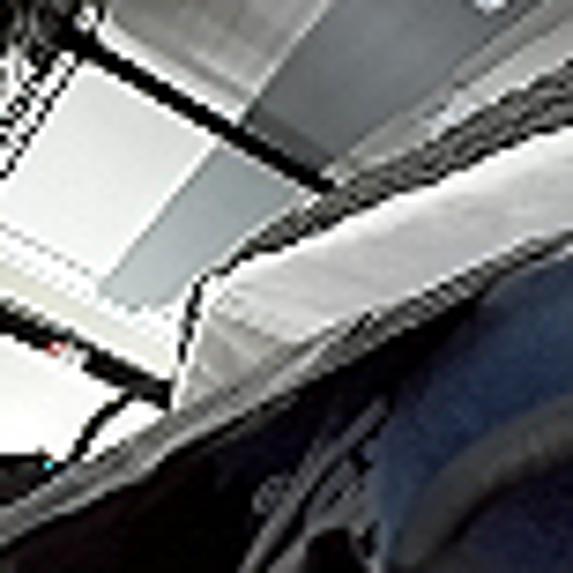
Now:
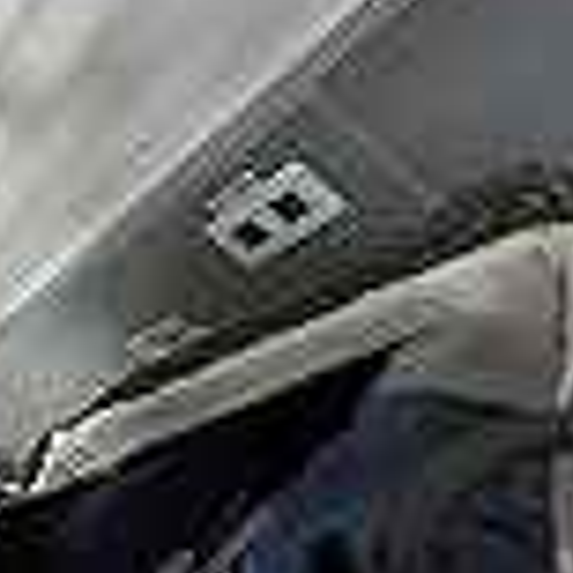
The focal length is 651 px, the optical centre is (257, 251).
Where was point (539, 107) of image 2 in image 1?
out of view
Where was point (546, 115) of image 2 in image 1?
out of view
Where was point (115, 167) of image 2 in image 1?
out of view
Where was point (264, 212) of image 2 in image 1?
out of view
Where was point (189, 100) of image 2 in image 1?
out of view
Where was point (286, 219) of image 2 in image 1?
out of view
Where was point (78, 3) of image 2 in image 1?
out of view
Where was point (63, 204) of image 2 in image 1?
out of view
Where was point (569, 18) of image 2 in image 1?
out of view
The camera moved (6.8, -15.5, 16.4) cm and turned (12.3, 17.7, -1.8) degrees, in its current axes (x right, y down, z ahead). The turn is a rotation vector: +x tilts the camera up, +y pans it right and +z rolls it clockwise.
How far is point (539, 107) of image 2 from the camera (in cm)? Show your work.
Match in image 1: out of view, so can't triangulate
Estimated depth: about 22.0 cm
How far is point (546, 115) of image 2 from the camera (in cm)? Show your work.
Match in image 1: out of view, so can't triangulate
Estimated depth: about 22.1 cm
